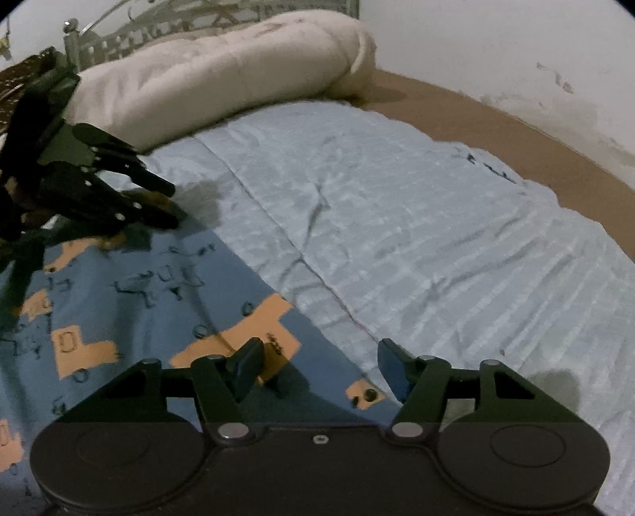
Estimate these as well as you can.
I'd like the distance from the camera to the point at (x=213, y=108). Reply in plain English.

It's 463 millimeters away.

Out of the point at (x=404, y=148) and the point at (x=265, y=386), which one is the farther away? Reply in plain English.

The point at (x=404, y=148), it's more distant.

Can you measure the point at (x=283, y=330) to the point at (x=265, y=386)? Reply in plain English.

Looks like 38 millimeters.

